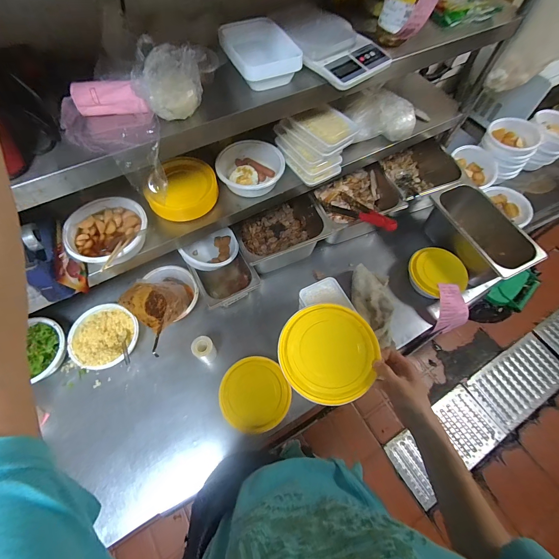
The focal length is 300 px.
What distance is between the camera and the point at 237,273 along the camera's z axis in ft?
2.99

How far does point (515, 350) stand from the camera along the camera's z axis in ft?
5.99

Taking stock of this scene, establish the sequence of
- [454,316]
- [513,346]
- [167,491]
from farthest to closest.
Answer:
[513,346]
[454,316]
[167,491]

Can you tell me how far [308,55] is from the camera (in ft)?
1.88

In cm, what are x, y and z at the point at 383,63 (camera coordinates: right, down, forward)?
(20.8, -43.1, 59.0)

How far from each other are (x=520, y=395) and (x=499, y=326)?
40.7cm

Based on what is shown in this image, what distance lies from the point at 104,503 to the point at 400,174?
1312mm

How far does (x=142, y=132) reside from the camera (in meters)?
0.49

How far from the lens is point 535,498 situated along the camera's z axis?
55.58 inches

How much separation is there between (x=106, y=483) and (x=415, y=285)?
962 mm

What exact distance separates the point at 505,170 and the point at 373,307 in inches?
30.60

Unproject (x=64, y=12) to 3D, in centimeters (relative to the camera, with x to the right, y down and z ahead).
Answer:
(-41.6, -51.7, 57.3)

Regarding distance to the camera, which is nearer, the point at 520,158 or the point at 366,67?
the point at 366,67

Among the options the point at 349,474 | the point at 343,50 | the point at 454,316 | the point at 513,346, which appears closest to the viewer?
the point at 349,474

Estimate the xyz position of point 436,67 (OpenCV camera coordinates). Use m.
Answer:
(0.609, -0.823, 1.148)

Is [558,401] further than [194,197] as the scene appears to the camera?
Yes

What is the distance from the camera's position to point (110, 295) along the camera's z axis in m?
0.90

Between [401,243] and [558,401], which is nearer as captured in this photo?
[401,243]

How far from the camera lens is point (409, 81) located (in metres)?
1.07

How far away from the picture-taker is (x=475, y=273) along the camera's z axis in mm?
900

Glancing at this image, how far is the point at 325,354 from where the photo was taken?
50.0cm

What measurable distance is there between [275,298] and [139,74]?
2.210ft

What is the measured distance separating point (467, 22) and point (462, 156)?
451mm
